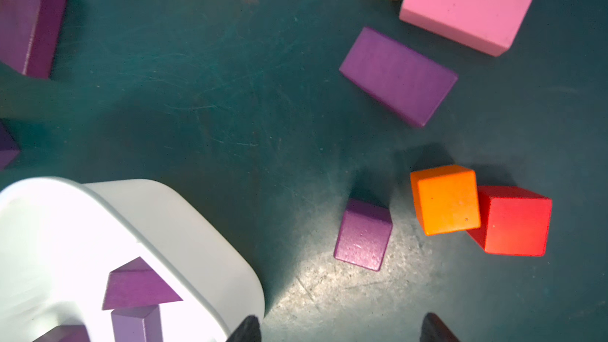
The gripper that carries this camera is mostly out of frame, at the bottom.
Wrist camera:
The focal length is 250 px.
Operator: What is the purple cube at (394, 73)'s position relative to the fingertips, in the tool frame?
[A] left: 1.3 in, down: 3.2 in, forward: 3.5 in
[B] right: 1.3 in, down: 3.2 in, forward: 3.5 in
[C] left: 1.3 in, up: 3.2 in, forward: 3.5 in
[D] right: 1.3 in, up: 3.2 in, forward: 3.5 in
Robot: [D] right: 1.3 in, up: 3.2 in, forward: 3.5 in
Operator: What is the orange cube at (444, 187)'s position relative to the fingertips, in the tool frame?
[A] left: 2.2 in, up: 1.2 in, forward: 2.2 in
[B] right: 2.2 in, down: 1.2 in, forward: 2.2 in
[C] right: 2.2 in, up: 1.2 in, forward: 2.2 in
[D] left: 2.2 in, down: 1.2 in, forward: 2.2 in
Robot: [C] right: 2.2 in, up: 1.2 in, forward: 2.2 in
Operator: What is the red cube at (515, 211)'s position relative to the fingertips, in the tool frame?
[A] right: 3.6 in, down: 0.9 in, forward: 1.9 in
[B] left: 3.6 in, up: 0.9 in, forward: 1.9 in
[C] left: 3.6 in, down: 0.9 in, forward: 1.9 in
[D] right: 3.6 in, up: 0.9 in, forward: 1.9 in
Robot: [D] right: 3.6 in, up: 0.9 in, forward: 1.9 in
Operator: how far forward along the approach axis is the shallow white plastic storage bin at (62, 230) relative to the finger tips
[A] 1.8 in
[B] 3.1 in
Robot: [B] 3.1 in
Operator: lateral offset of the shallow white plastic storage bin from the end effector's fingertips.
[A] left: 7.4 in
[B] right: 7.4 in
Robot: [A] left: 7.4 in
